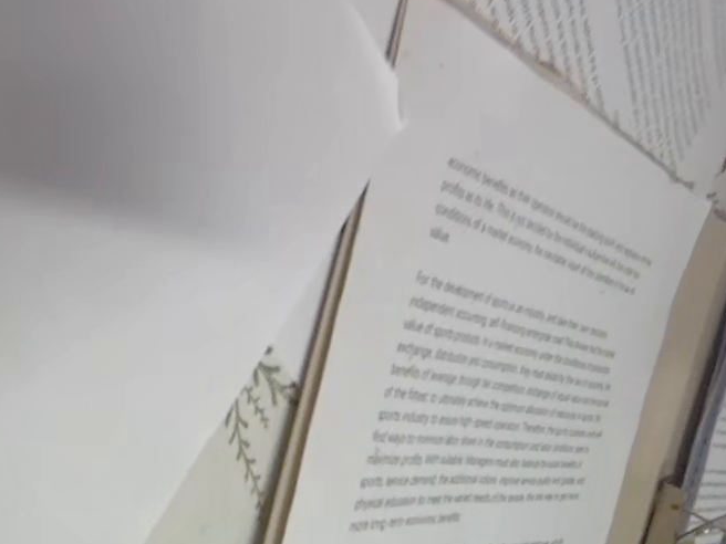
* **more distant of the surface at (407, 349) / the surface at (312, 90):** The surface at (407, 349)
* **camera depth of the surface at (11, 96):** 10 cm
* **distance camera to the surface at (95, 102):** 11 cm
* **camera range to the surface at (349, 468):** 19 cm
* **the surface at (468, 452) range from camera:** 25 cm
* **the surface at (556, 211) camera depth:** 26 cm
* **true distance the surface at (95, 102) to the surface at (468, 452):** 17 cm
